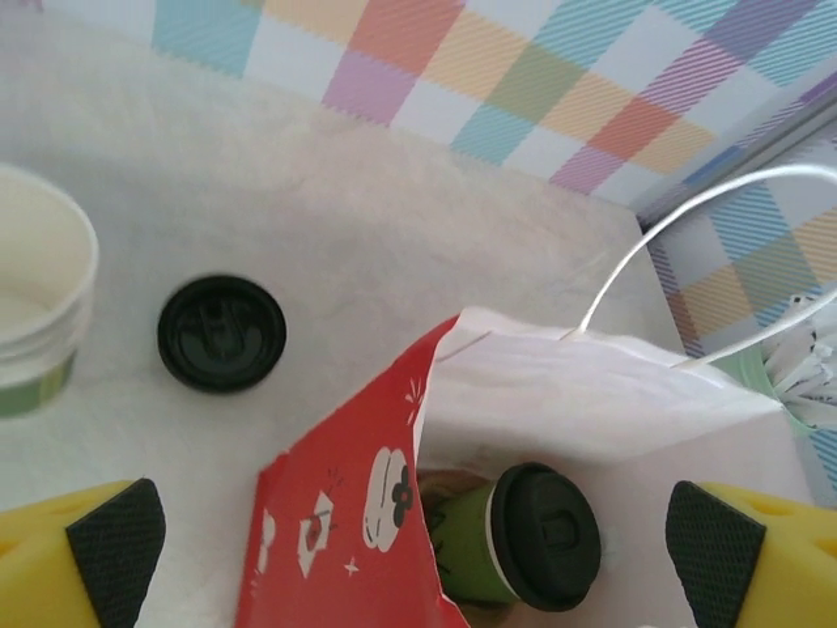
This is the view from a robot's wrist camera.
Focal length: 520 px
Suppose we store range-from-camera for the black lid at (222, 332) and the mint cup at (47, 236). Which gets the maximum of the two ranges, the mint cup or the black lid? The black lid
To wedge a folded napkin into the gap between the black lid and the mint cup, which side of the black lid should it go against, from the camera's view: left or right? Left
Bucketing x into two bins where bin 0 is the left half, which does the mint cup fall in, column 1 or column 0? Column 0
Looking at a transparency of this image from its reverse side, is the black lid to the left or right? Right
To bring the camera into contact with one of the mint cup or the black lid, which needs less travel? The mint cup
